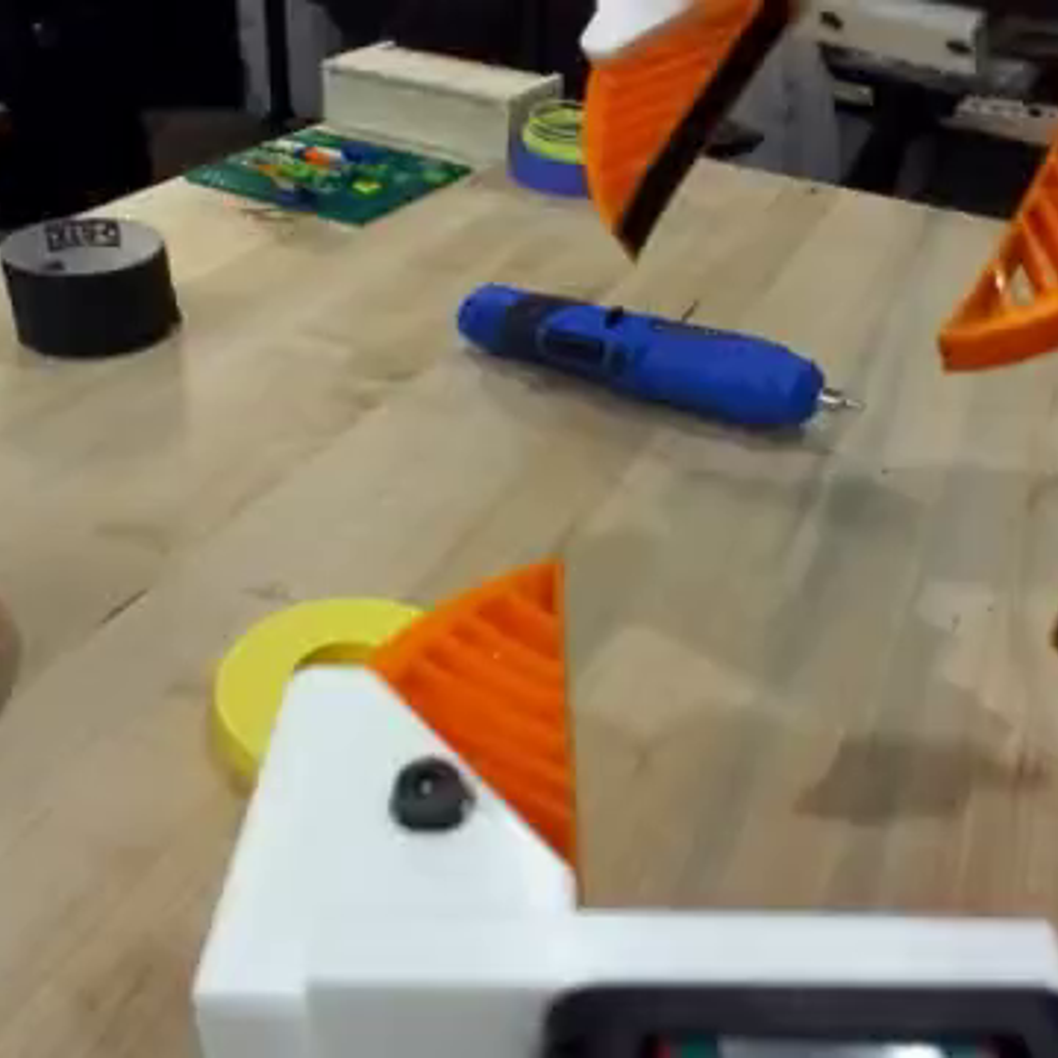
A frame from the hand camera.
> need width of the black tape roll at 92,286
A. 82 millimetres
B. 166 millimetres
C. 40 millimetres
A. 82 millimetres
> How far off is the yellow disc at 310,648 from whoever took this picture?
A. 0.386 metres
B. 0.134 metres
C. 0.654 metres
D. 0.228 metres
A. 0.386 metres
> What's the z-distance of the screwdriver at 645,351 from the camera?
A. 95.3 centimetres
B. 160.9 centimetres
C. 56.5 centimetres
C. 56.5 centimetres
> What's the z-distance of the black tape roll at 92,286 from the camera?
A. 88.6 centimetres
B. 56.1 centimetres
B. 56.1 centimetres
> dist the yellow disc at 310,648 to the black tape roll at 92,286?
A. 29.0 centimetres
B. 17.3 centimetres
A. 29.0 centimetres
